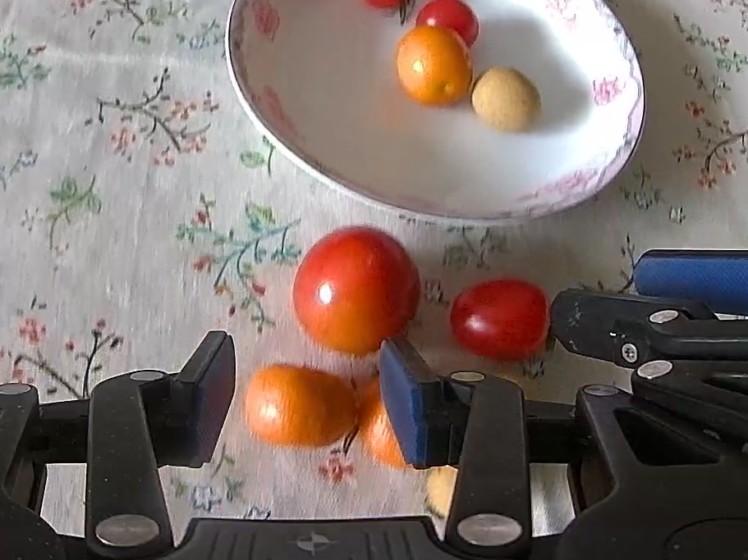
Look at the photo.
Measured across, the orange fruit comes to 3.5 cm.
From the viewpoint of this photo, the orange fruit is 17.6 cm away.
